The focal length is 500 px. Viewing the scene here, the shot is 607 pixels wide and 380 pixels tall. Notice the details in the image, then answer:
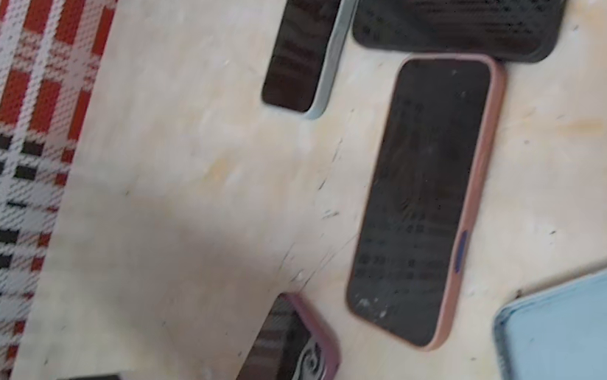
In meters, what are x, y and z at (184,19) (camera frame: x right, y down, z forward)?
(-0.116, -0.169, 0.575)

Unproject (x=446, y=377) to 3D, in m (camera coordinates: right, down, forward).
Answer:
(0.073, 0.089, 0.245)

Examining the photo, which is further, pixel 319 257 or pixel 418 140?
pixel 319 257

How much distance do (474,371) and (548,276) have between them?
5.8cm

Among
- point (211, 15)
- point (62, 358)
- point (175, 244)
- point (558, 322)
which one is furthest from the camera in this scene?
point (62, 358)

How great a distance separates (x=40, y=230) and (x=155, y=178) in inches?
12.71

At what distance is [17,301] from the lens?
79.7 cm

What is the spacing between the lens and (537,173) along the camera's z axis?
222 millimetres

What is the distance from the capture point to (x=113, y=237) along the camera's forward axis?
1.964 feet

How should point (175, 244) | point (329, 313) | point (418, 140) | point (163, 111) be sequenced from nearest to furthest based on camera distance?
point (418, 140), point (329, 313), point (175, 244), point (163, 111)

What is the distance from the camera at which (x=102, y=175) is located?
2.162 feet

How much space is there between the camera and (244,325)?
39.1 cm

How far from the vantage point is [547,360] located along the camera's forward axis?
203mm

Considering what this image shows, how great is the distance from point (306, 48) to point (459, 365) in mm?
235

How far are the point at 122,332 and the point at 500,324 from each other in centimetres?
40.7

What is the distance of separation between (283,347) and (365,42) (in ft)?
0.627

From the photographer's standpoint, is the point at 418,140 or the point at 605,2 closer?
the point at 605,2

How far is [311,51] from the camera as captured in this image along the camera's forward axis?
1.205ft

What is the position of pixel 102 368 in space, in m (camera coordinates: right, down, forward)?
(-0.179, 0.158, 0.553)

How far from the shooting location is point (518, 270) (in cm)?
22.2

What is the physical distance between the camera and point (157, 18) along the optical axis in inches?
24.93

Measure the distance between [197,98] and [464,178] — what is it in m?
0.333

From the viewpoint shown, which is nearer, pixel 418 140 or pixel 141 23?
pixel 418 140
